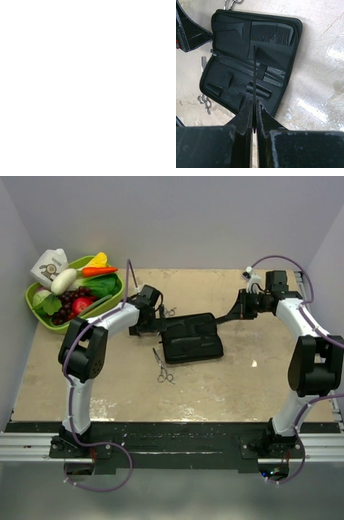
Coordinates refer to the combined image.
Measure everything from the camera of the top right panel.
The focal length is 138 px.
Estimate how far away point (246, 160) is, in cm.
6.5
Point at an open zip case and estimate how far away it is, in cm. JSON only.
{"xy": [229, 70], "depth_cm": 32.4}
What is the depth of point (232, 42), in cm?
30.9
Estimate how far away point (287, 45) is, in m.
0.24
